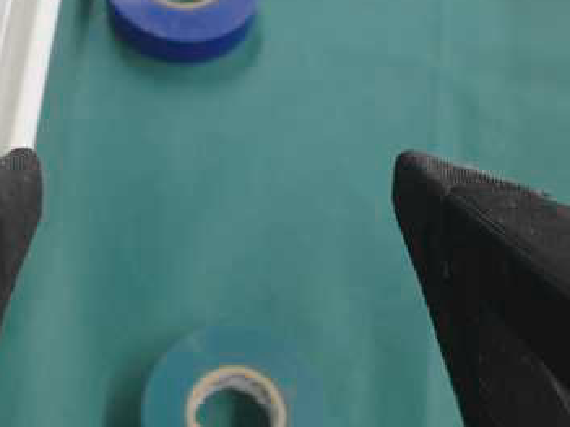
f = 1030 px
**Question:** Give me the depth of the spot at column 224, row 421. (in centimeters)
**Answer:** 41.2 centimeters

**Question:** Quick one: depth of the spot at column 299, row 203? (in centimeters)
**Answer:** 46.4 centimeters

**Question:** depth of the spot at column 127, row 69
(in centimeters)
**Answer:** 48.0 centimeters

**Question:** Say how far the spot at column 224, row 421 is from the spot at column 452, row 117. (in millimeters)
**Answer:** 186 millimeters

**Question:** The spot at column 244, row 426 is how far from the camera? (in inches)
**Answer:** 16.2 inches

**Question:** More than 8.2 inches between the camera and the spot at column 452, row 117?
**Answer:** yep

